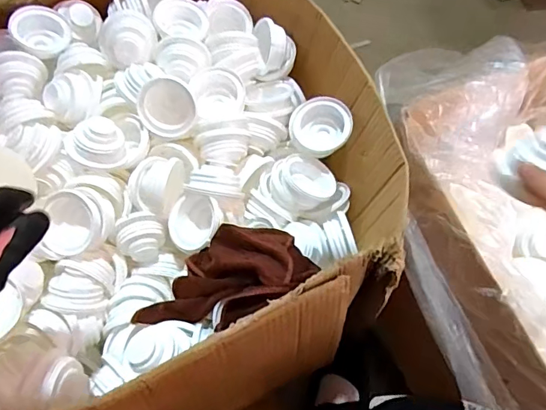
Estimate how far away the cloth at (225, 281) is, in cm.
50.3
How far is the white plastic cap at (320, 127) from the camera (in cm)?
60.9
